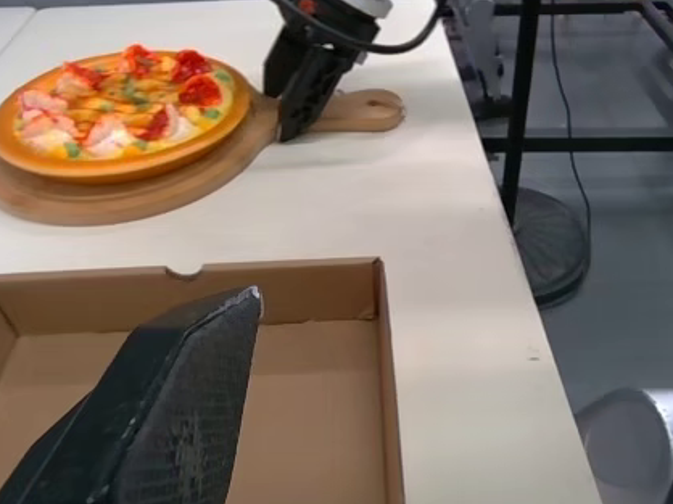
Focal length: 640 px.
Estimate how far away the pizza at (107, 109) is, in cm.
40.2
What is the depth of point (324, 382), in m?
0.294
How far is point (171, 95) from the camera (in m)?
0.430
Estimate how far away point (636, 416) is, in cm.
42.0
